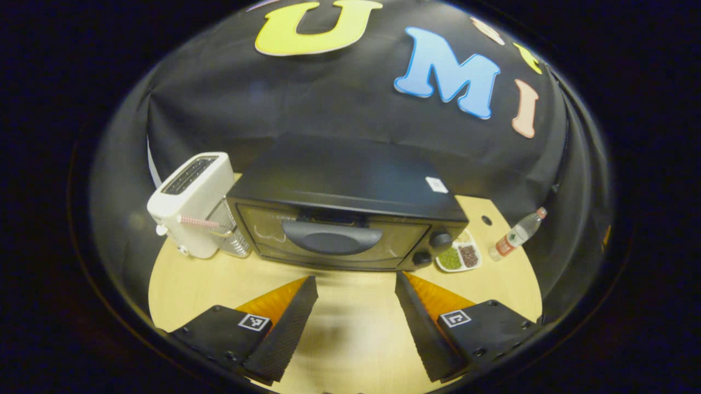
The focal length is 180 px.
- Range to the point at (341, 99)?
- ~16.7 inches
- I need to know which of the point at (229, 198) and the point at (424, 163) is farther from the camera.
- the point at (424, 163)
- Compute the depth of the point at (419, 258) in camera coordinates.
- ~9.7 inches
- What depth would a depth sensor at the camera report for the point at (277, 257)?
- ~10.9 inches
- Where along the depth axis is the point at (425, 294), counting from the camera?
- ~4.0 inches
